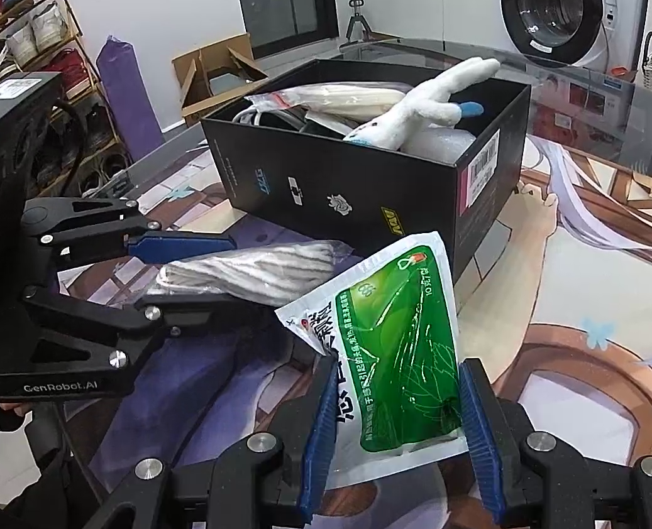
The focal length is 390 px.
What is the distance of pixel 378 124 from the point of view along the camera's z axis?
18.7cm

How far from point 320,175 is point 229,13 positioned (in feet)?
5.069

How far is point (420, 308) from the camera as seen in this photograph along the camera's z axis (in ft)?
0.397

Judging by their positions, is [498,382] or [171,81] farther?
[171,81]

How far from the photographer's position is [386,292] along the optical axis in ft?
0.416

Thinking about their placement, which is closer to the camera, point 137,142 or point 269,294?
point 269,294

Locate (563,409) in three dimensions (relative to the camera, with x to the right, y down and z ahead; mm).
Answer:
(97, 62, 131)

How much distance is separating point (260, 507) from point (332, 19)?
263.5 centimetres

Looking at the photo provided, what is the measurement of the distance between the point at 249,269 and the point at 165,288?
4.2cm

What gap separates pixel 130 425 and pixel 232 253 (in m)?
0.106

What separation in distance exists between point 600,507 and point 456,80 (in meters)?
0.212

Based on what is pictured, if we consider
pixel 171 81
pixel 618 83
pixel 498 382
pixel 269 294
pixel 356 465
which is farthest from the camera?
pixel 171 81

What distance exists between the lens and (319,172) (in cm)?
19.1

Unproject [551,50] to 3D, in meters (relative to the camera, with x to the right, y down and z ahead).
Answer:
(0.731, -0.755, 1.006)

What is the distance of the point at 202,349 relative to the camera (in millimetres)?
196

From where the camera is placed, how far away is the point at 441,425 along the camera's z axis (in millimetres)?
109

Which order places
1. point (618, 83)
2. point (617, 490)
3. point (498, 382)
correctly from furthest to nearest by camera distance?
point (618, 83) > point (498, 382) > point (617, 490)

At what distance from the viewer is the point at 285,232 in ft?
0.816

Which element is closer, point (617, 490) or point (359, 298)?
point (617, 490)

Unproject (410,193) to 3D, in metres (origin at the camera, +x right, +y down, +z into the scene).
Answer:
(0.036, -0.031, 0.161)

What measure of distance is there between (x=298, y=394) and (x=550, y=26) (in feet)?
5.052

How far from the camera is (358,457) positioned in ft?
0.374

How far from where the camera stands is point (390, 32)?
1983mm
